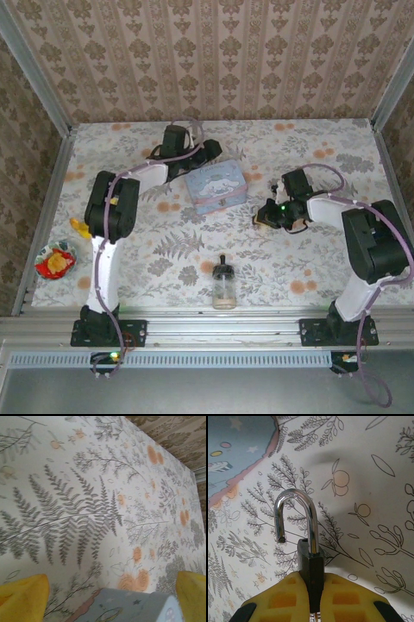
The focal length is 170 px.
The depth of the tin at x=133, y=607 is 130 millimeters.
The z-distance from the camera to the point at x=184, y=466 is 510 millimeters.
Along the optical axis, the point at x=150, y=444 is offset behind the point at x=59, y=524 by 182 millimeters.
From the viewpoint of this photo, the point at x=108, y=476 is 221 millimeters away.
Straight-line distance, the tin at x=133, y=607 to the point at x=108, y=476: 155 millimeters.
